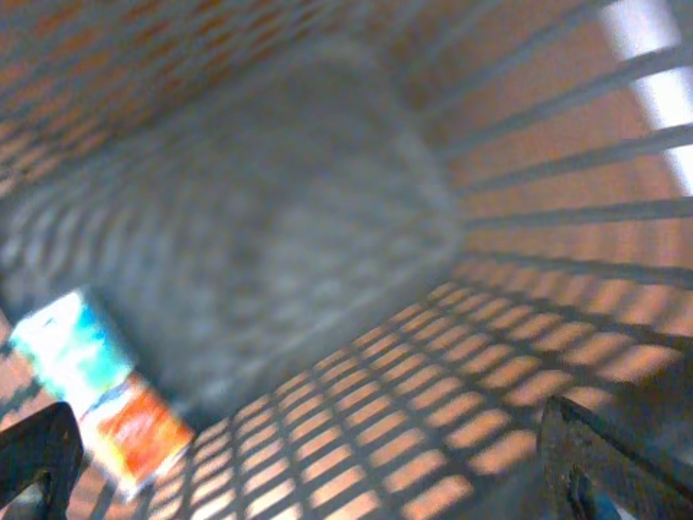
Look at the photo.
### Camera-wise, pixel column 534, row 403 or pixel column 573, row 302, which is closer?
pixel column 534, row 403

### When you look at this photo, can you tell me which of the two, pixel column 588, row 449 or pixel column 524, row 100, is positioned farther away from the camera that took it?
pixel column 524, row 100

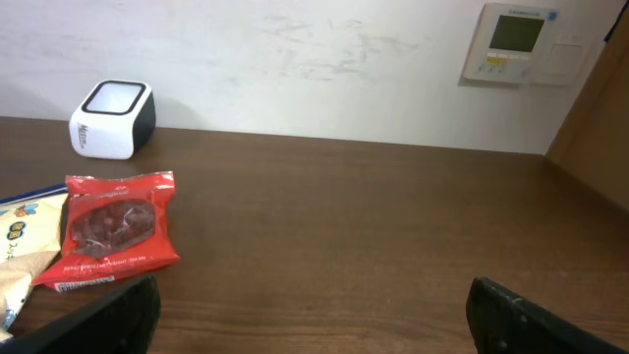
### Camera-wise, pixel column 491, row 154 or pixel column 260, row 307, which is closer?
pixel column 260, row 307

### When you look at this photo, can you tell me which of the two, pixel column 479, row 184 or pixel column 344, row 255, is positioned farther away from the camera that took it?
pixel column 479, row 184

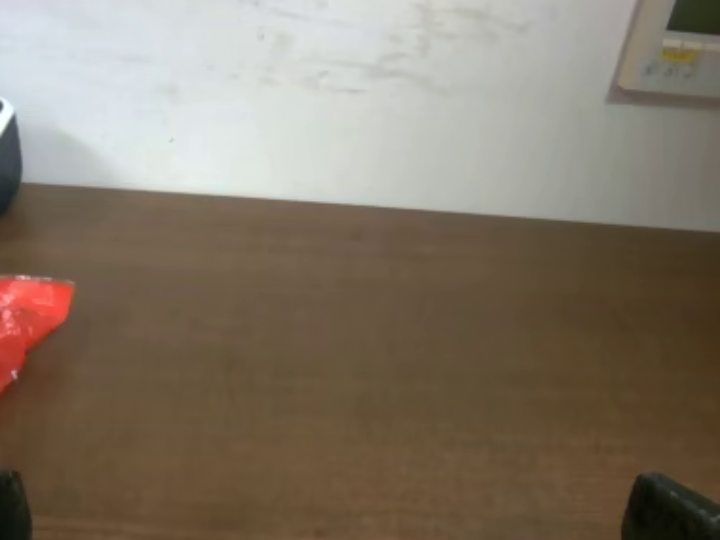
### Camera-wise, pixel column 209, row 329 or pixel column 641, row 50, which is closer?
pixel column 209, row 329

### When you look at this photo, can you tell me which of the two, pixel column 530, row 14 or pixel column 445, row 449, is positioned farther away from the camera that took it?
pixel column 530, row 14

